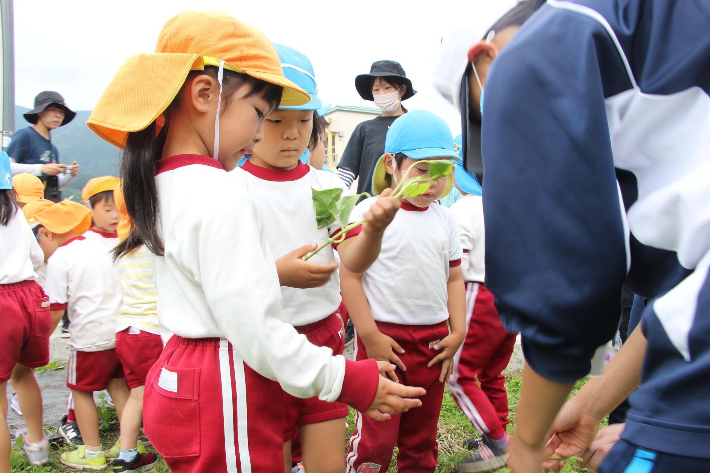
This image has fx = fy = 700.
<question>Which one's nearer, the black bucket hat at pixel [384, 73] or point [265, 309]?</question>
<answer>Point [265, 309].</answer>
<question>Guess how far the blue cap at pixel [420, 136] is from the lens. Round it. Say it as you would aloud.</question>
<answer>Two hundred four centimetres.</answer>
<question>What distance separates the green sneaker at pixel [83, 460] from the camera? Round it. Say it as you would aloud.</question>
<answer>Two hundred twenty-seven centimetres.</answer>
